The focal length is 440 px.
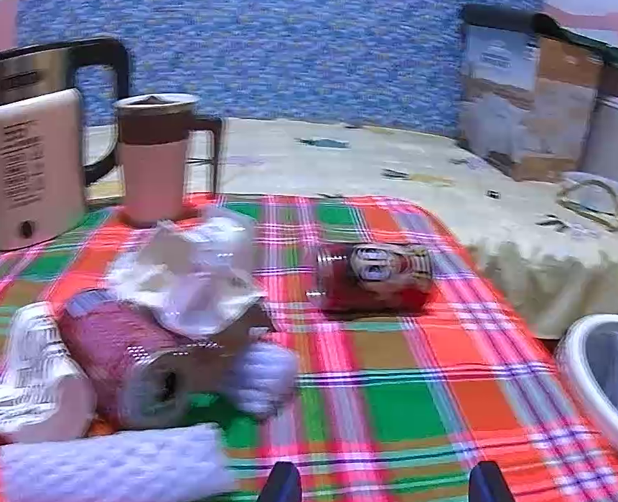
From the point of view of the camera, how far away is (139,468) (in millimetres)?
157

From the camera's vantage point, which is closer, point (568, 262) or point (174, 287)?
point (174, 287)

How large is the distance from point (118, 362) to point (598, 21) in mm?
1926

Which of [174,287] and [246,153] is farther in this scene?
[246,153]

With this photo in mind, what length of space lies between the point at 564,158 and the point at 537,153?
130mm

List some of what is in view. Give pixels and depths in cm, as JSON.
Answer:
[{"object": "red can", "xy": [375, 277], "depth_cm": 31.0}, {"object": "plaid tablecloth", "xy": [390, 424], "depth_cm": 22.5}, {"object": "folded white quilted tissue", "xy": [117, 475], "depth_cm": 15.3}, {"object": "printed white wrapper", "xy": [31, 381], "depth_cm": 20.4}, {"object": "pink can", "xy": [131, 360], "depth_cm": 19.4}]

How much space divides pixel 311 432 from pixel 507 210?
0.83m

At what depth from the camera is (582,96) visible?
1.22m

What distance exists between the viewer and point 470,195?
979 millimetres

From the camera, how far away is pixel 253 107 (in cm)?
151.0

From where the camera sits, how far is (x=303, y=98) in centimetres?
152.6

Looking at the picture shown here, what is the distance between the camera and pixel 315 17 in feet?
4.60

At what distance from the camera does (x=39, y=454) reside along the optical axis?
0.493 feet

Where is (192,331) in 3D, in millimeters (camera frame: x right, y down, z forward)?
(-63, 40, 229)

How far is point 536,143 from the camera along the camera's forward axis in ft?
4.17

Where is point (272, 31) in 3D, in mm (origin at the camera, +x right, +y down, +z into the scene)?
(-151, -767, 1403)

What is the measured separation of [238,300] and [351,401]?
0.09 metres

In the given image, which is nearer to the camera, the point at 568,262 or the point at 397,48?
the point at 568,262
